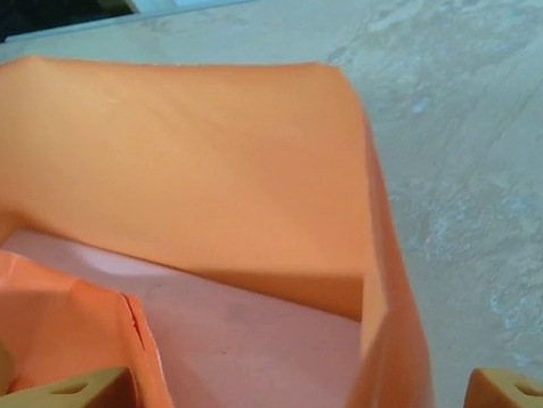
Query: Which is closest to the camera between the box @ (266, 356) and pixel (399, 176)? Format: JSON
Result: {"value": "box @ (266, 356)"}
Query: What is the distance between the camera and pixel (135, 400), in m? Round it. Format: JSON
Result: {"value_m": 0.10}
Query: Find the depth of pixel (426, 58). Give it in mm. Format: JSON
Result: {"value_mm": 336}
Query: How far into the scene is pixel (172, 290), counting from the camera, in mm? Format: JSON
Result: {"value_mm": 281}
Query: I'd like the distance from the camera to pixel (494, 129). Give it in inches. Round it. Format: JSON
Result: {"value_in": 11}
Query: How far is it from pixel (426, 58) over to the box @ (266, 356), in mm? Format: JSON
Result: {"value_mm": 245}
